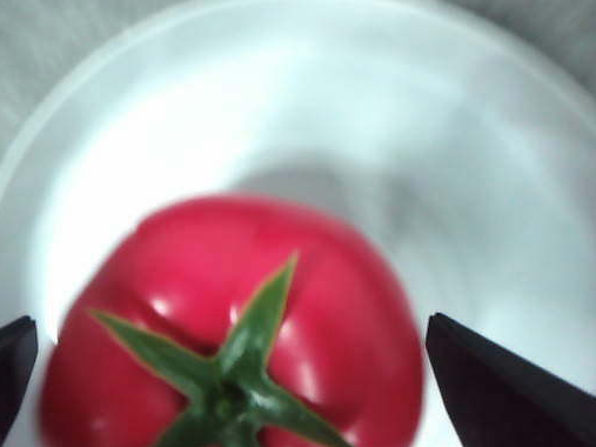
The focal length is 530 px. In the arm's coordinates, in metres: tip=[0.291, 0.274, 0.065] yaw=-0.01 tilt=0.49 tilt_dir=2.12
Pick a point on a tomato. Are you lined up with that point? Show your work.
Tomato: at (230, 320)
Where the gripper would land: (235, 331)
Error right in the picture ≈ 0.005 m
Error up in the picture ≈ 0.007 m
Picture right, in the arm's axes = (cos(yaw), sin(yaw)) = (cos(-0.01), sin(-0.01)) = (1.000, -0.010)
Picture up, in the arm's axes = (-sin(yaw), cos(yaw)) = (0.010, 1.000)
Move = error right · picture right + error up · picture up = 0.005 · (1.000, -0.010) + 0.007 · (0.010, 1.000) = (0.005, 0.007) m
New position = tip + move = (0.291, 0.274) + (0.005, 0.007) = (0.296, 0.281) m
Length of the move = √(0.005² + 0.007²) = 0.009 m
Lined up (within 0.02 m)? 0.009 < 0.02, so yes
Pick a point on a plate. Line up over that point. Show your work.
Plate: at (200, 112)
Where the gripper would land: (235, 331)
Error right in the picture ≈ -0.020 m
Error up in the picture ≈ 0.059 m
Picture right, in the arm's axes = (cos(yaw), sin(yaw)) = (cos(-0.01), sin(-0.01)) = (1.000, -0.010)
Picture up, in the arm's axes = (-sin(yaw), cos(yaw)) = (0.010, 1.000)
Move = error right · picture right + error up · picture up = -0.020 · (1.000, -0.010) + 0.059 · (0.010, 1.000) = (-0.019, 0.059) m
New position = tip + move = (0.291, 0.274) + (-0.019, 0.059) = (0.272, 0.333) m
Length of the move = √((-0.019)² + 0.059²) = 0.062 m
Lined up before moving (within 0.02 m)? 0.062 ≥ 0.02, so no
